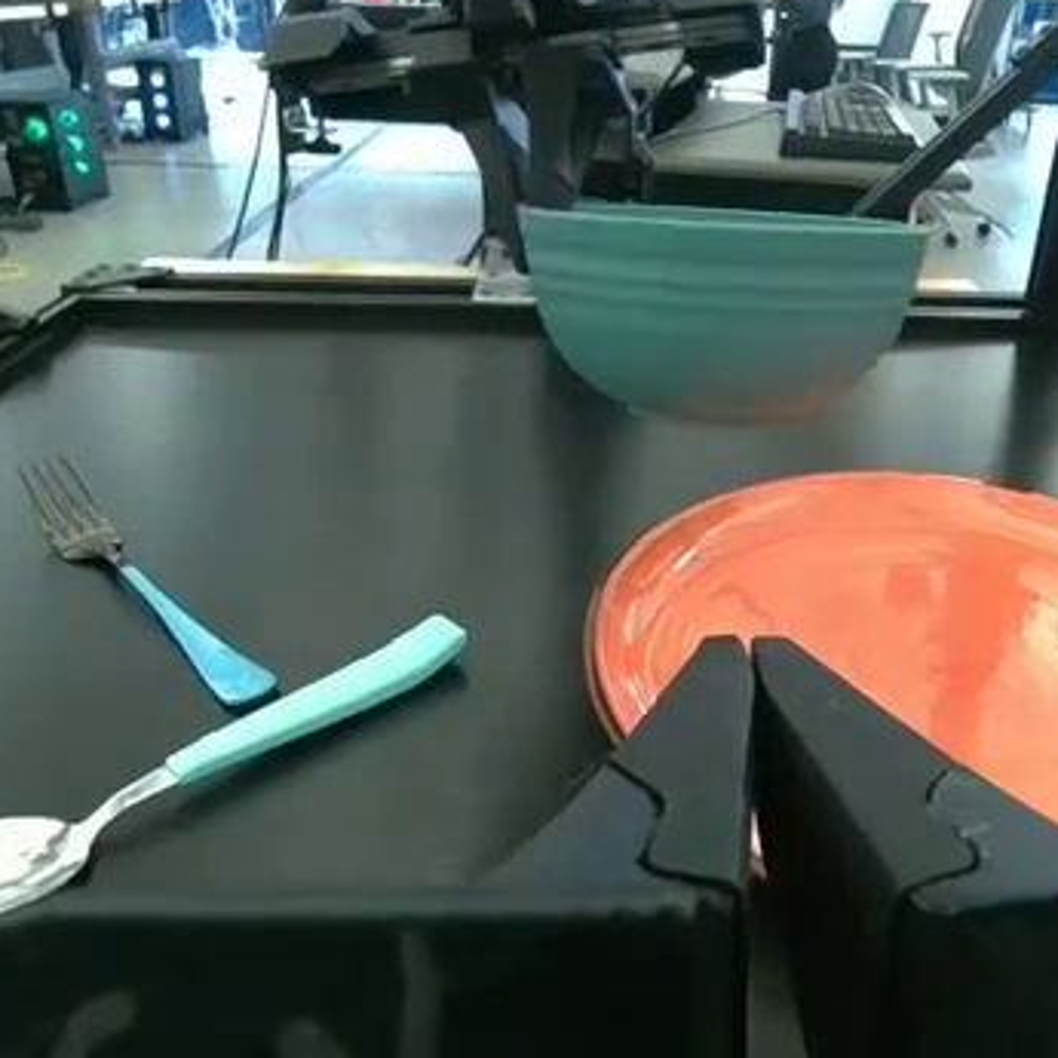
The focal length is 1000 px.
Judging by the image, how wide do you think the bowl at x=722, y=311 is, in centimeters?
6.9
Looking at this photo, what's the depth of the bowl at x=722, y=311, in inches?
12.0
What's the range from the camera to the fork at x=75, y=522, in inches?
18.0
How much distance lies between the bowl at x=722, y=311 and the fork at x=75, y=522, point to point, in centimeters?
33.6
